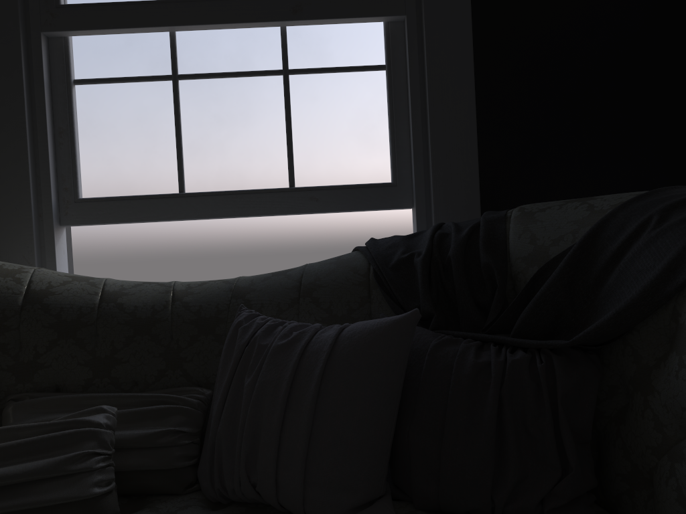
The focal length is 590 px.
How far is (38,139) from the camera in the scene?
222 cm

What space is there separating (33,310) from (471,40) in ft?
5.72

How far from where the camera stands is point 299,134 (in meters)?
2.31

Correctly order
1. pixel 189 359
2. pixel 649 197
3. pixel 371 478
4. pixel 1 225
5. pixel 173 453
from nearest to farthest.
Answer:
pixel 371 478 → pixel 649 197 → pixel 173 453 → pixel 189 359 → pixel 1 225

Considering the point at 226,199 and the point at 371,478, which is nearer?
the point at 371,478

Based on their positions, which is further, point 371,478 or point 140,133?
point 140,133

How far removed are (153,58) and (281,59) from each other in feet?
1.62

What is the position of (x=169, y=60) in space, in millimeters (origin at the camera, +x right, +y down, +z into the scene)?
(-673, -807, 2298)

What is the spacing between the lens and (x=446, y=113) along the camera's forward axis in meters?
2.21

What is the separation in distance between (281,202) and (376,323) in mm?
1059

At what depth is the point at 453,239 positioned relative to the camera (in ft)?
5.38

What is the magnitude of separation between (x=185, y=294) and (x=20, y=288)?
1.54 feet

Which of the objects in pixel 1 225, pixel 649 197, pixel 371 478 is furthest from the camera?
pixel 1 225

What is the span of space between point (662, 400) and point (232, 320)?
1.09m

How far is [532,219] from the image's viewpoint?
1565 millimetres

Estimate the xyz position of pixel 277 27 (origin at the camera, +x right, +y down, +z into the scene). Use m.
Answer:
(-0.25, -0.94, 2.30)

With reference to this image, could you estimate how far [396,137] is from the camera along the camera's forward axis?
2.29 meters

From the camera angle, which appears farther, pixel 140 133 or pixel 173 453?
pixel 140 133

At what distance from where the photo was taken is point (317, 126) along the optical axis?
2315mm

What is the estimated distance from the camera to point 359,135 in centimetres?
232

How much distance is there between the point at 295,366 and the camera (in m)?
1.34

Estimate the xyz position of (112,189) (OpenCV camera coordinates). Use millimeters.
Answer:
(-896, -308, 2307)

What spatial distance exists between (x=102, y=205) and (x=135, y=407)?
1.03m
